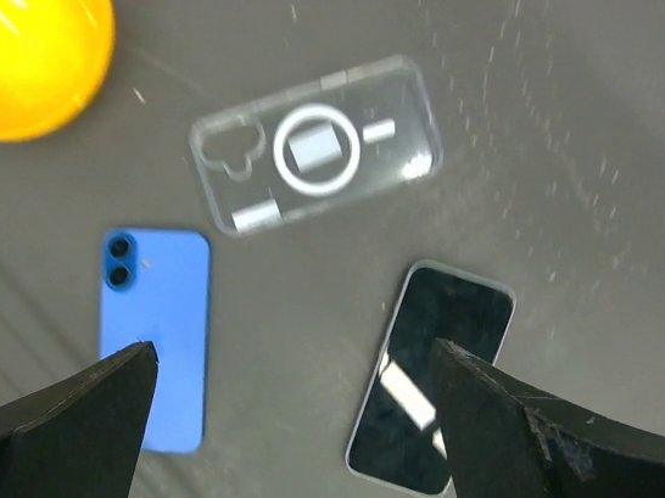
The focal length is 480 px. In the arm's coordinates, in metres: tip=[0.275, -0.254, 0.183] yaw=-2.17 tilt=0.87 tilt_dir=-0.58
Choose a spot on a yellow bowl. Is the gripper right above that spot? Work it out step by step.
Yellow bowl: at (3, 55)
Spot straight below the gripper: (300, 321)
Offset right in the picture: about -0.184 m
Offset up in the picture: about 0.166 m
Picture right, in the arm's axes = (cos(yaw), sin(yaw)) = (cos(-2.17), sin(-2.17)) = (-0.564, -0.826)
Picture up, in the arm's axes = (-sin(yaw), cos(yaw)) = (0.826, -0.564)
Move = offset right * picture right + offset up * picture up = -0.184 * (-0.564, -0.826) + 0.166 * (0.826, -0.564) = (0.241, 0.058) m
Goal = tip + move = (0.275, -0.254) + (0.241, 0.058) = (0.516, -0.196) m
Distance to move = sqrt(0.241^2 + 0.058^2) = 0.248 m
Lined up (within 0.02 m)? 0.248 >= 0.02, so no
